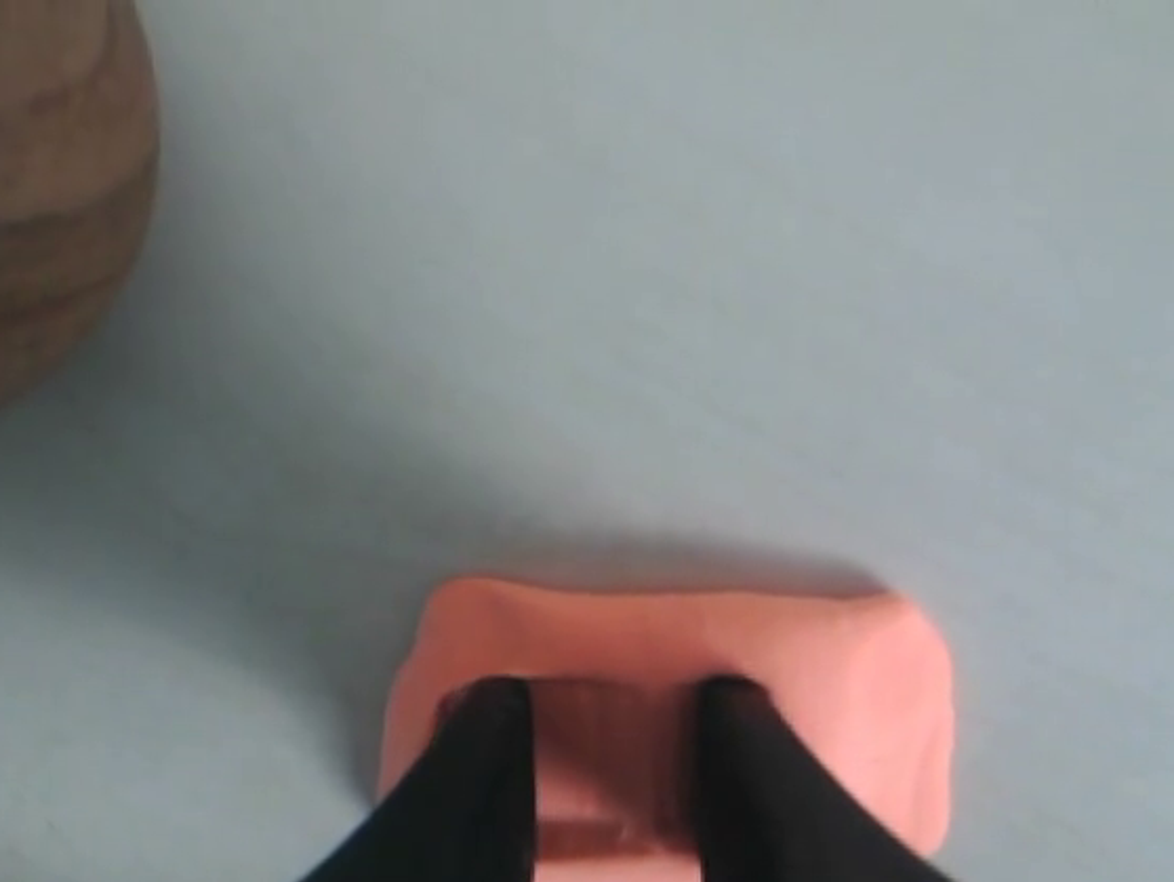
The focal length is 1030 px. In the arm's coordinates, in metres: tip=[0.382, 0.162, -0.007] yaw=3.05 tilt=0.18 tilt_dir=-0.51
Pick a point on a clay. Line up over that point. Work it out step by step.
Clay: pixel (842, 674)
Where the gripper would land: (620, 755)
Gap right in the picture ≈ 0.024 m
Gap up in the picture ≈ 0.011 m
Picture right, in the arm's axes = (cos(yaw), sin(yaw)) = (cos(3.05), sin(3.05)) = (-0.996, 0.091)
Picture up, in the arm's axes = (-sin(yaw), cos(yaw)) = (-0.091, -0.996)
Move = gap right × picture right + gap up × picture up = 0.024 × (-0.996, 0.091) + 0.011 × (-0.091, -0.996) = (-0.025, -0.009) m
Goal = tip + move = (0.382, 0.162) + (-0.025, -0.009) = (0.357, 0.153) m
Length of the move = √((-0.025)² + (-0.009)²) = 0.027 m
Lined up already (within 0.02 m)? 0.027 ≥ 0.02, so no
